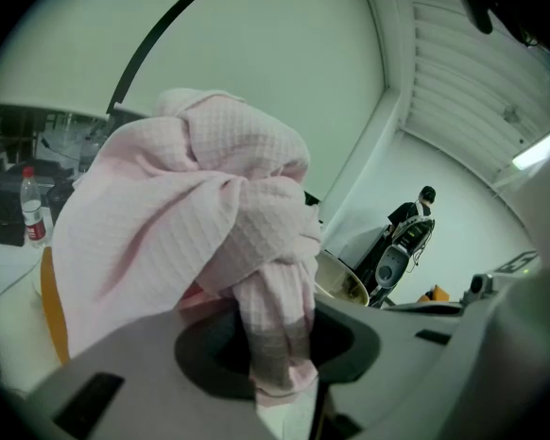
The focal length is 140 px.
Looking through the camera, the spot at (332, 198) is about 1.5 meters away.
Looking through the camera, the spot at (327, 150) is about 1.0 meters away.
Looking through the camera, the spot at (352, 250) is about 2.1 meters away.
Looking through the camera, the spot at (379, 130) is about 1.2 meters away.
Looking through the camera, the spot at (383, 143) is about 1.4 meters away.
